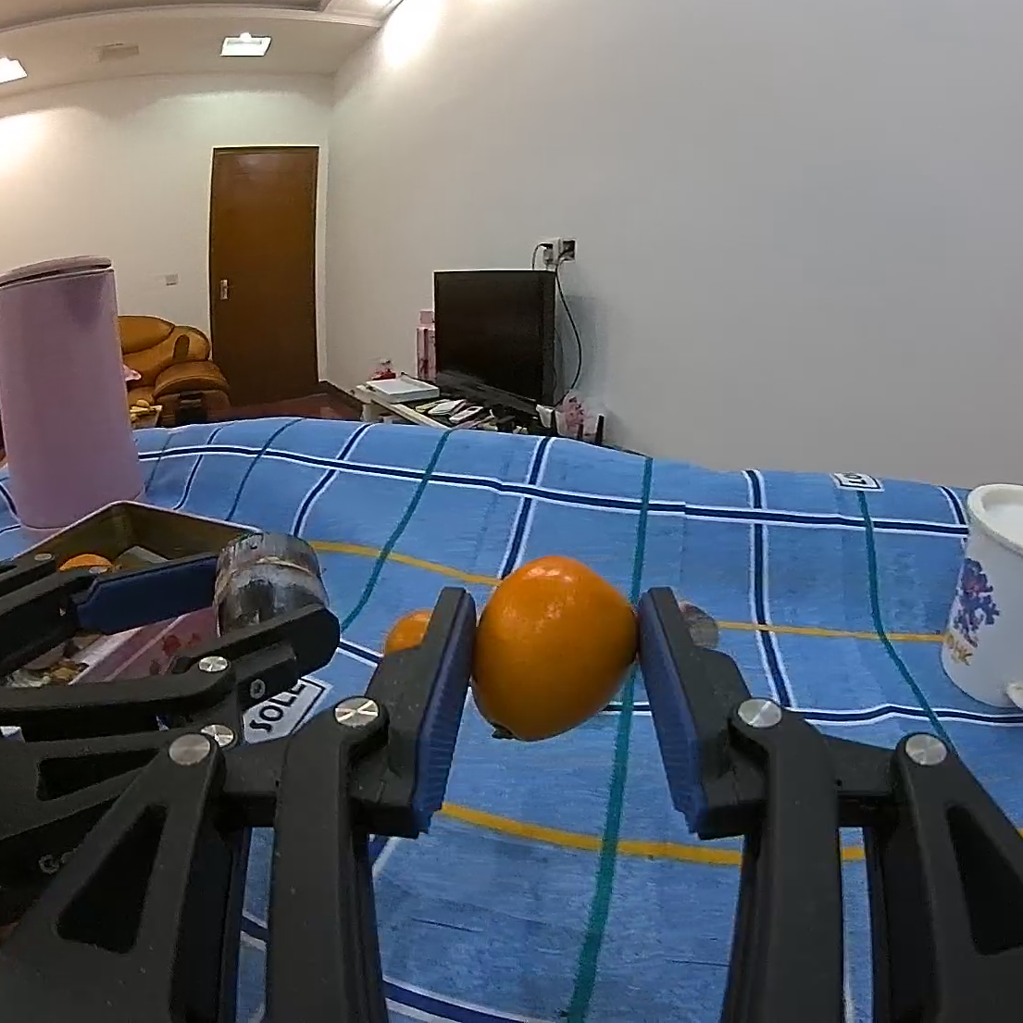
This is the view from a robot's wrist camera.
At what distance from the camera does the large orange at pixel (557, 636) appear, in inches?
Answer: around 4.2 inches
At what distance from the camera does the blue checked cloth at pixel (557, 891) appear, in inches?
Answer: around 5.7 inches
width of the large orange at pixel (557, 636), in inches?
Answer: around 1.2 inches
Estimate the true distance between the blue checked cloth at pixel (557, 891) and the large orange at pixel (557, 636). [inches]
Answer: around 4.5 inches
